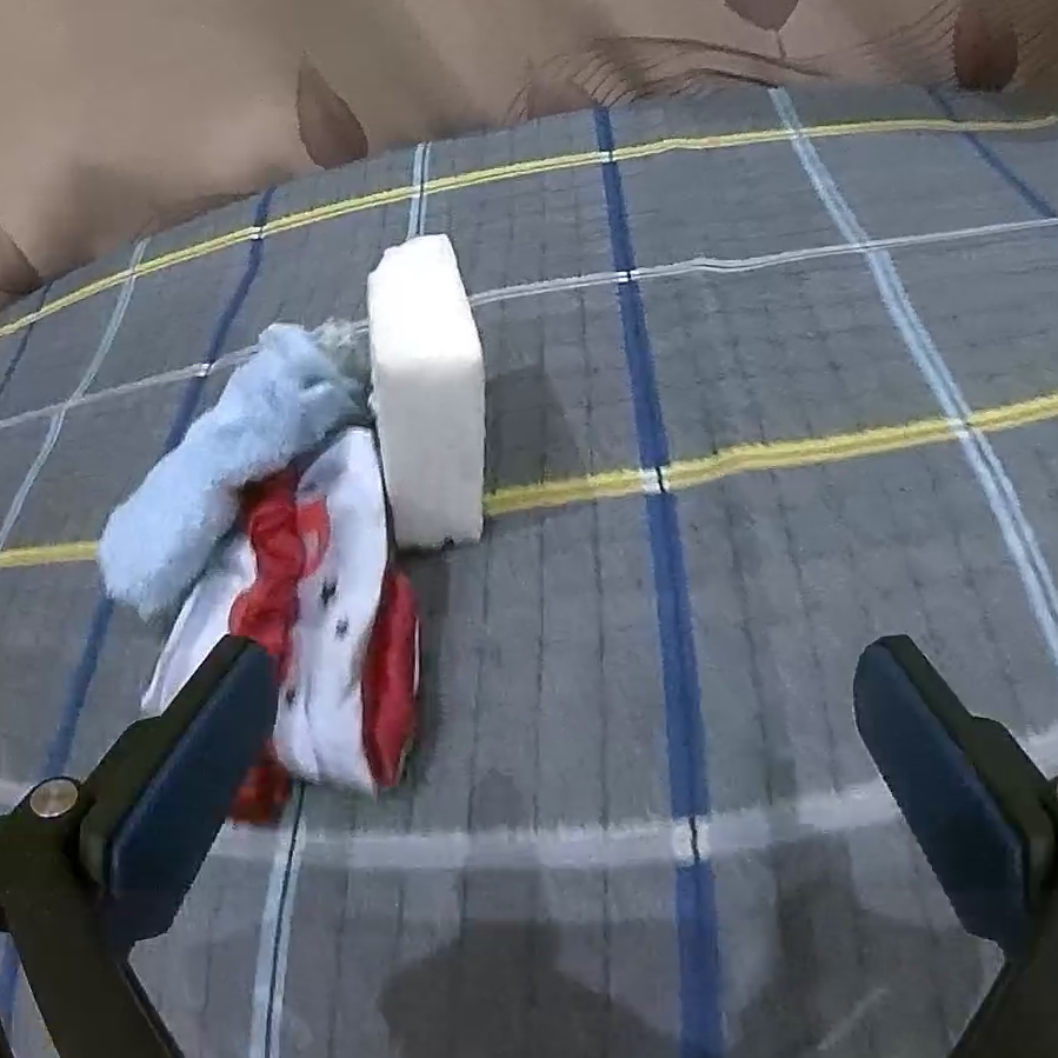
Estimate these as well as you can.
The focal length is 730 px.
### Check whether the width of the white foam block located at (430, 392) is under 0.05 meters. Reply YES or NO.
YES

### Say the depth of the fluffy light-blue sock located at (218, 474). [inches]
8.0 inches

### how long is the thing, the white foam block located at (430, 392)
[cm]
9.4 centimeters

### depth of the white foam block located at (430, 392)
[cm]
17.5 centimeters

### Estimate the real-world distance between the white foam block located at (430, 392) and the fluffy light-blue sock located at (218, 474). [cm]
8.2 centimeters

